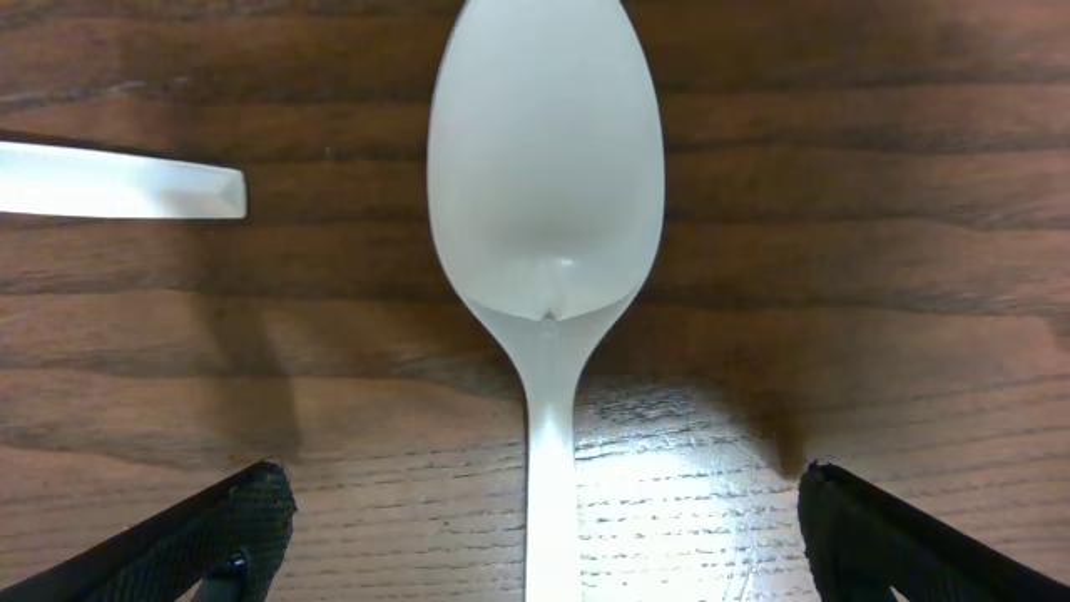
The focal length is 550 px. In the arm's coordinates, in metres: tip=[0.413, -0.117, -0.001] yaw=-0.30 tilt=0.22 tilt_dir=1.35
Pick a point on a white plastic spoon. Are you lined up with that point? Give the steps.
White plastic spoon: pixel (544, 144)
Spot straight below the gripper: (534, 474)
Gap right in the picture: about 0.002 m
Gap up in the picture: about 0.059 m
Picture right, in the arm's axes = (cos(yaw), sin(yaw)) = (cos(-0.30), sin(-0.30)) = (0.955, -0.296)
Picture up, in the arm's axes = (-sin(yaw), cos(yaw)) = (0.296, 0.955)
Move = gap right * picture right + gap up * picture up = 0.002 * (0.955, -0.296) + 0.059 * (0.296, 0.955) = (0.019, 0.056) m
Goal = tip + move = (0.413, -0.117) + (0.019, 0.056) = (0.432, -0.061) m
Distance to move = sqrt(0.019^2 + 0.056^2) = 0.059 m
Lined up (within 0.02 m)? 0.059 >= 0.02, so no
